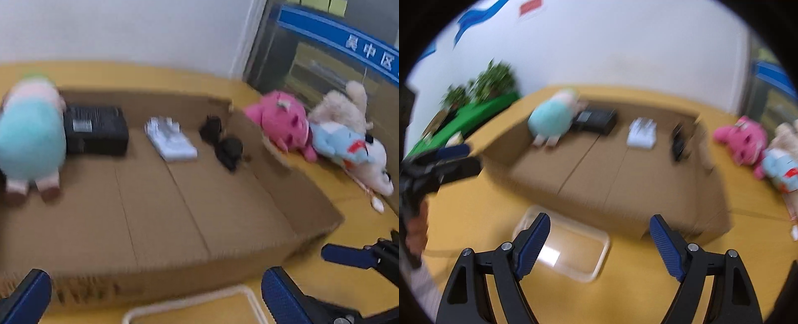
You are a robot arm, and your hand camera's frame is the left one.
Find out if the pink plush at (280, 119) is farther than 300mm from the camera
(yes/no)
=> yes
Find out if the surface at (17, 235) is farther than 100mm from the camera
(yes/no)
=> yes
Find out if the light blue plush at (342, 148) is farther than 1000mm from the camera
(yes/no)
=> no
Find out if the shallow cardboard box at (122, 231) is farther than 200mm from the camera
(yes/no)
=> yes
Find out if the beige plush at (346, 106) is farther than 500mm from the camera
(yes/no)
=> yes
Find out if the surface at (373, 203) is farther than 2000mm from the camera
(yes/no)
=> no
